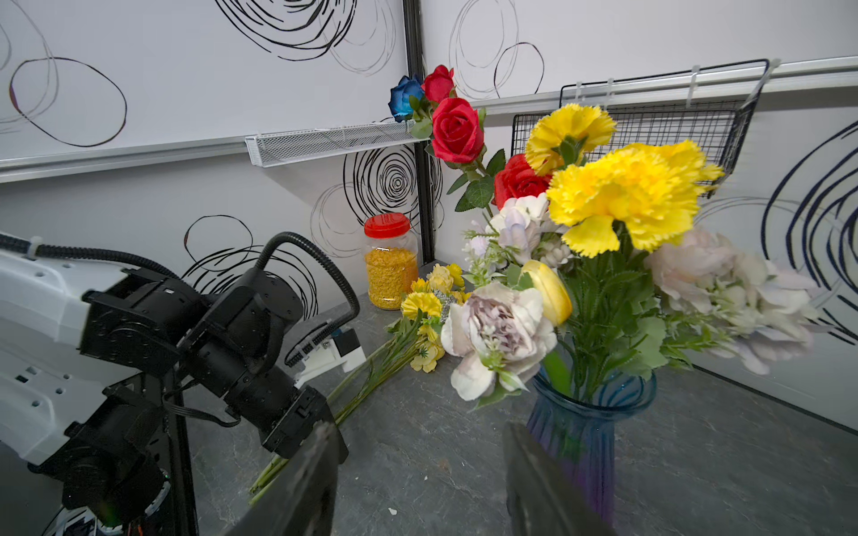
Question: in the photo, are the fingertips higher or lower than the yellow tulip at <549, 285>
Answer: lower

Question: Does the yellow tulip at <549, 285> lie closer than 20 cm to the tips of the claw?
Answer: yes

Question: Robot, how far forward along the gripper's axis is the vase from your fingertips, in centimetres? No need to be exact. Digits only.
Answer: 10

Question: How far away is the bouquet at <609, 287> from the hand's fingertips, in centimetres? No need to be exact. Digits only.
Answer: 18

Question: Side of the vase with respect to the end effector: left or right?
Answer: right

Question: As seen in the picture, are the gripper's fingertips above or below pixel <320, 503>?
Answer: above

